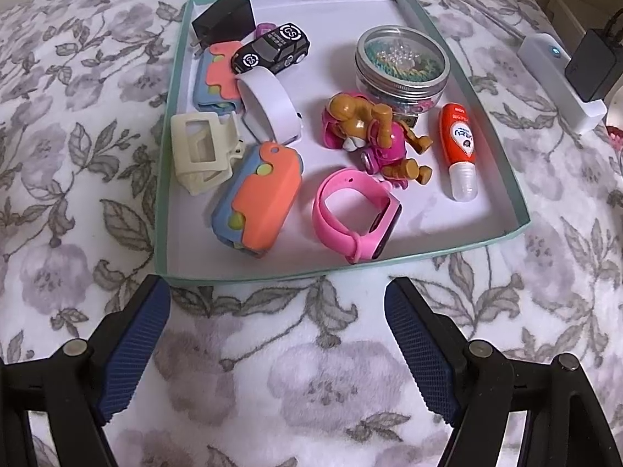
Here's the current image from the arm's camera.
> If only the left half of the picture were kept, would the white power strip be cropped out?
yes
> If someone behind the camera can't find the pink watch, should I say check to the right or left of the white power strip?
left
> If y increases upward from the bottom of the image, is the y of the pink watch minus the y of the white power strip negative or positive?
negative
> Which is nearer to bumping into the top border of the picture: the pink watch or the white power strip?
the white power strip
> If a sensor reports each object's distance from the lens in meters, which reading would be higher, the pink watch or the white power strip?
the white power strip
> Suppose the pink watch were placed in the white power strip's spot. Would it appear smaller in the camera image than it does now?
yes
